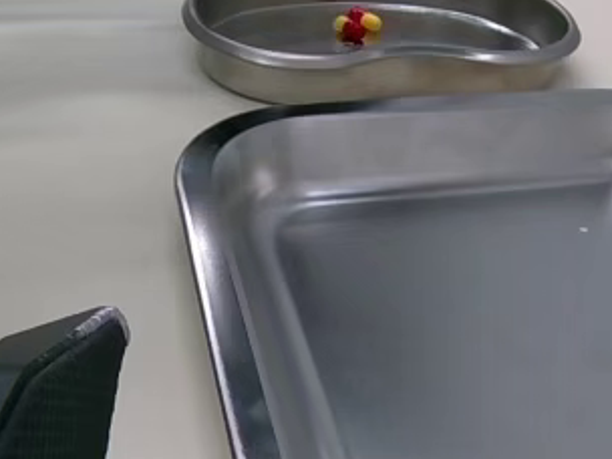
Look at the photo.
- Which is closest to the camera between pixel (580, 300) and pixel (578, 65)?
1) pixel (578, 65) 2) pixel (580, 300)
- 2)
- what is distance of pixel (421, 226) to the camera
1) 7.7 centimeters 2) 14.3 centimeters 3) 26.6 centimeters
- 3)
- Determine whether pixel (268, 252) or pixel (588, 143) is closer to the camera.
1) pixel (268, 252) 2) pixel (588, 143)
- 1)
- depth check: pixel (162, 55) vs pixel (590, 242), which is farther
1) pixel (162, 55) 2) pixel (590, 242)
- 1)
